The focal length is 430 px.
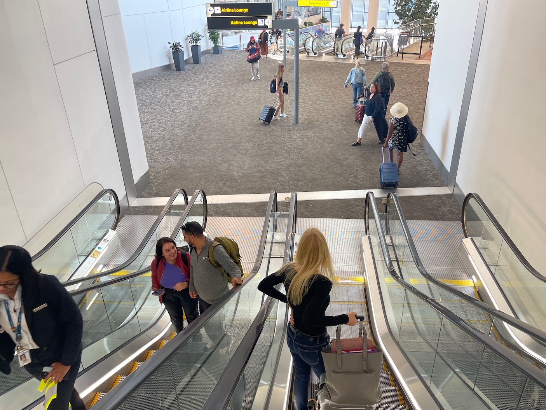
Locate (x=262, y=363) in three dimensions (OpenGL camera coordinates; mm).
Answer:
(-74, -1167, -3183)

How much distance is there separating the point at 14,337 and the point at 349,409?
2030mm

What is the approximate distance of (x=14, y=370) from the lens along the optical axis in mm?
2883

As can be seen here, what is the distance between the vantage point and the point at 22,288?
2.37 metres

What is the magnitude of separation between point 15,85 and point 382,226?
4.70m

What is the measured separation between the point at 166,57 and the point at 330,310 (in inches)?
650

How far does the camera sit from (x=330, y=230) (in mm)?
7228

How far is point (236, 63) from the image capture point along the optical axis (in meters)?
19.9

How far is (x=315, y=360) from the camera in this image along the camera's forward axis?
115 inches

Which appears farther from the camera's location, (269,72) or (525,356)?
(269,72)

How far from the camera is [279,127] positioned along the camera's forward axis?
1195 cm

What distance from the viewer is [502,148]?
620 centimetres

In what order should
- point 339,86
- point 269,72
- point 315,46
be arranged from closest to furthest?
point 339,86, point 269,72, point 315,46

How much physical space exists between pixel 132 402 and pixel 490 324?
2982 millimetres

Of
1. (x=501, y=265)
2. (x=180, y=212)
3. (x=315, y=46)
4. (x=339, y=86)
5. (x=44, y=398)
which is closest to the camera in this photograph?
(x=44, y=398)

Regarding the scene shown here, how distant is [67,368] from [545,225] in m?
4.89

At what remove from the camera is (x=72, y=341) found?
2.51 m

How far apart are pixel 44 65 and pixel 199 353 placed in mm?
4830

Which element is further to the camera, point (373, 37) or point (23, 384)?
point (373, 37)

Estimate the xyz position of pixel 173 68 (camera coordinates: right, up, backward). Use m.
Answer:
(-4.36, 5.99, -19.17)

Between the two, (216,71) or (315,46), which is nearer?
(216,71)

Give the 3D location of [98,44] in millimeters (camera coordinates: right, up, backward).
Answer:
(-2860, 2621, -7158)

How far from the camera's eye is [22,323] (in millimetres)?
2418
